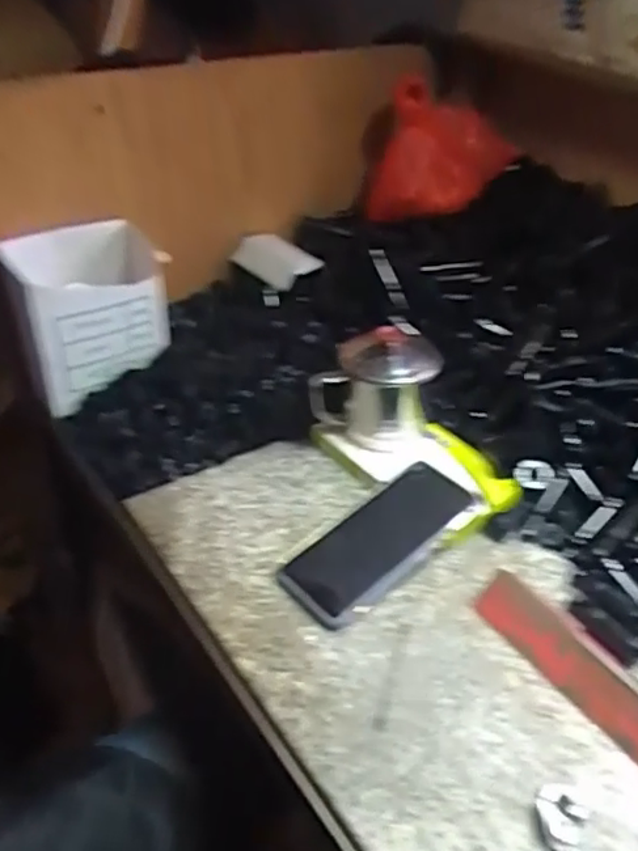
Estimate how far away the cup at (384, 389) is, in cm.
67.6
